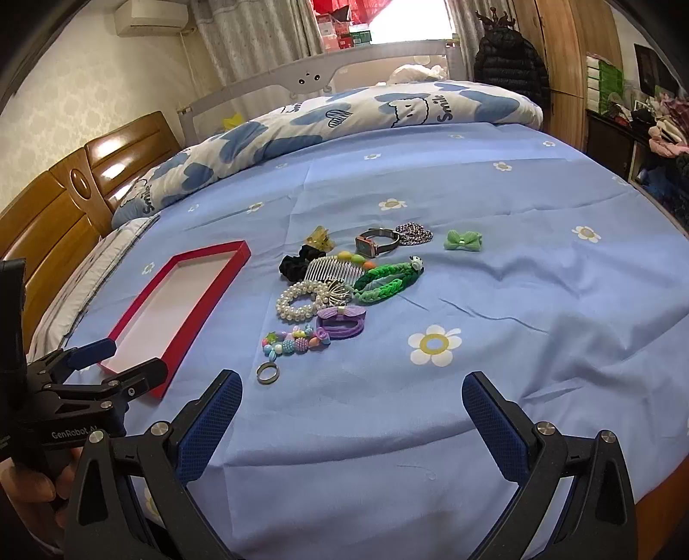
- I need to know which of the surface at column 237, row 221 and the surface at column 356, row 119 is farther from the camera.
= surface at column 356, row 119
- Tell me the distance between the camera and the surface at column 420, row 353. Measure in cm.
= 21.7
- quick check: the surface at column 501, row 389 or the surface at column 446, row 292 closer to cam?
= surface at column 501, row 389
- Out of the surface at column 431, row 170 and the surface at column 447, row 453, which is closer in?
= surface at column 447, row 453
